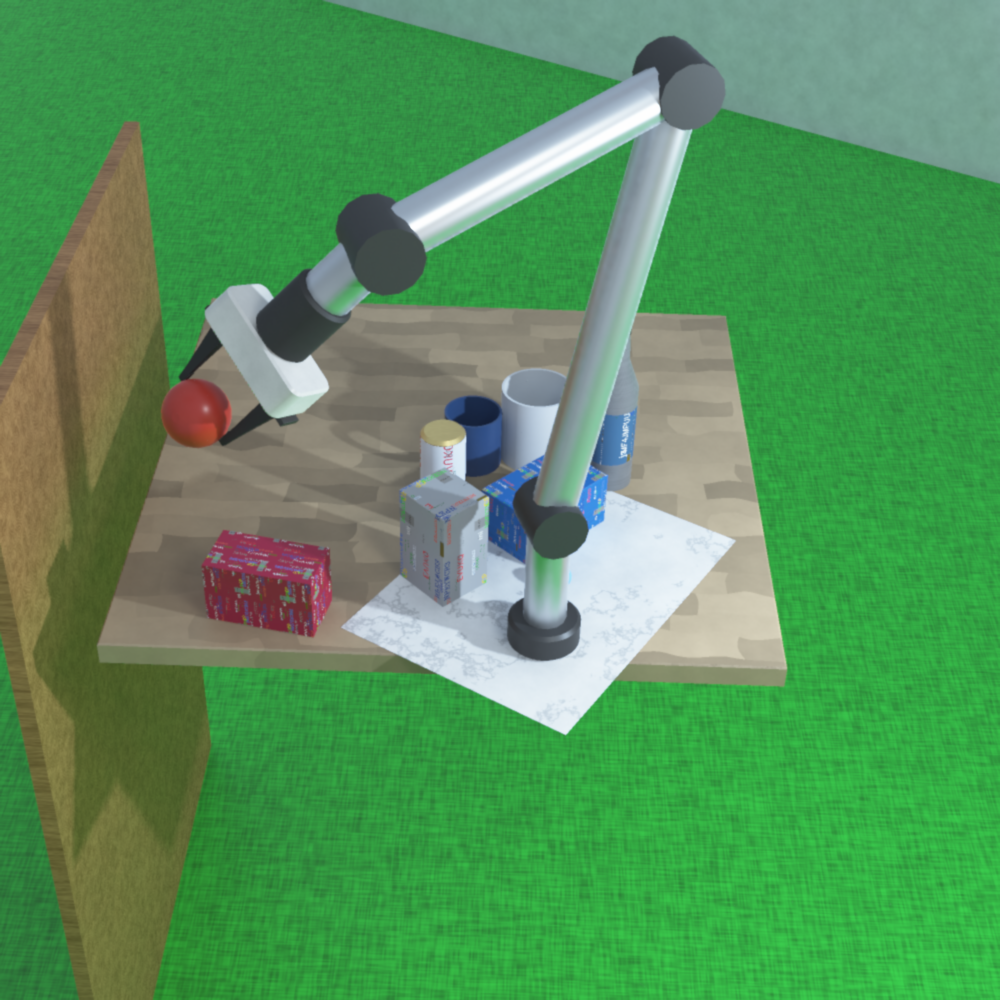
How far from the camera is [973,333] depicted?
420.2cm

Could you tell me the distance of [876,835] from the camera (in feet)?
9.253

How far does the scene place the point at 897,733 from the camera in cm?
302.2

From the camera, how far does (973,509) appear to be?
3.590m

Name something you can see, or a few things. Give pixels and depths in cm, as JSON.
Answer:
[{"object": "box", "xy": [267, 583], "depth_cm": 175.2}]

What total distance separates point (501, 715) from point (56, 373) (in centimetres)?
139.7

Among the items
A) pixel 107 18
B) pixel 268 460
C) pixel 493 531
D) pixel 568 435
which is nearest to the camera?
pixel 568 435

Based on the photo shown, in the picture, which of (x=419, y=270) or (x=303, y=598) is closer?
(x=419, y=270)

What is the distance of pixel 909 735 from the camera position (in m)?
3.019

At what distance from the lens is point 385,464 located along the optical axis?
205.0cm

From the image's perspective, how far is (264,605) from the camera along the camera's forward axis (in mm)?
1772

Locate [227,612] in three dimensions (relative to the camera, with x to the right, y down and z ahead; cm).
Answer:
(-30.3, 12.5, 179.2)

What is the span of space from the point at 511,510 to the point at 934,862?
1318 mm

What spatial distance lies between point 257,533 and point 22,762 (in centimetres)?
121.0

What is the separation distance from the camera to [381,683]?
3094 millimetres

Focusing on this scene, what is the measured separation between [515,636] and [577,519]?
0.572 feet

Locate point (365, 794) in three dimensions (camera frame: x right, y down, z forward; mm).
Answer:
(-239, 524, 2866)

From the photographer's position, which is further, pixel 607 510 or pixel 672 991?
pixel 672 991
